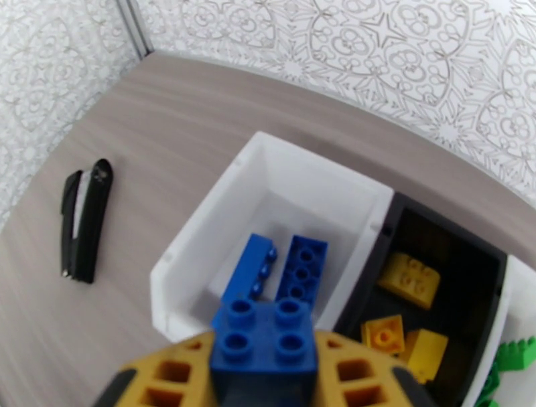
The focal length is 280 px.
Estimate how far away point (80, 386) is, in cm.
20.0
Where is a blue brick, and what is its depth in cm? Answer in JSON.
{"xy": [305, 259], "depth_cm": 23.3}
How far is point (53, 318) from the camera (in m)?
0.238
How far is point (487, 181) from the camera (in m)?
0.272
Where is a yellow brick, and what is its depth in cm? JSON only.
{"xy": [406, 277], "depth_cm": 21.3}
